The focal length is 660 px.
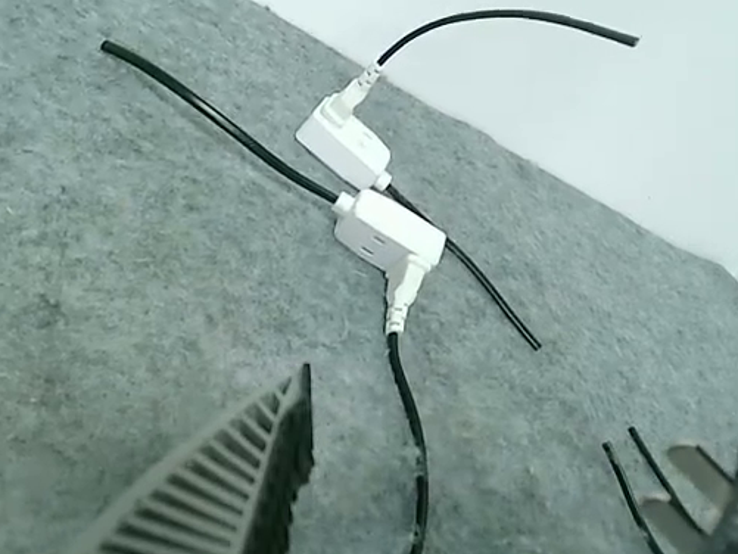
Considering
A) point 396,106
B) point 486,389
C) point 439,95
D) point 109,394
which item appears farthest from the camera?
point 439,95

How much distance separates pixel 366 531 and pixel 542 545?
0.249 ft

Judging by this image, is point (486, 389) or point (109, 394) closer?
point (109, 394)

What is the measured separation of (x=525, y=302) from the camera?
1.014ft

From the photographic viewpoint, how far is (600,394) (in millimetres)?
306

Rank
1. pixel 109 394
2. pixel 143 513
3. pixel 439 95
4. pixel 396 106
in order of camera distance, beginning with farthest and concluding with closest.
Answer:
pixel 439 95
pixel 396 106
pixel 109 394
pixel 143 513

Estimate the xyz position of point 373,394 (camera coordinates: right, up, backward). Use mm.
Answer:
(2, -41, -230)

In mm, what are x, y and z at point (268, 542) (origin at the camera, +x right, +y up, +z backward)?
(-14, -38, -96)

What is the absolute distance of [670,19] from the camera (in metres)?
0.363

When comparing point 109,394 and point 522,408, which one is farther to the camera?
point 522,408

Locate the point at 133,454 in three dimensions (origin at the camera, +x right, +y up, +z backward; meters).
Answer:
(-0.062, -0.047, -0.176)

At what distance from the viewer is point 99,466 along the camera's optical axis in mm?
170

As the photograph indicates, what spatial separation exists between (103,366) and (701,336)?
34.6 centimetres

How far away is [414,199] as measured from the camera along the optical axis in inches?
11.88

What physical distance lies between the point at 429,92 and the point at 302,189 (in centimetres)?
15.9

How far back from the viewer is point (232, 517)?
0.089 m

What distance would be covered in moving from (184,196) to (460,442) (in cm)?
13.1

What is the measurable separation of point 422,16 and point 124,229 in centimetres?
22.3

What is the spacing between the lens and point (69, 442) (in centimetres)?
17.0

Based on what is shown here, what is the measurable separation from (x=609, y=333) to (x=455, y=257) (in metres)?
0.100

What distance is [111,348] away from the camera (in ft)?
0.616

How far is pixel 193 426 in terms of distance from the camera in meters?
0.189

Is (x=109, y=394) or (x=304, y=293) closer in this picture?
(x=109, y=394)
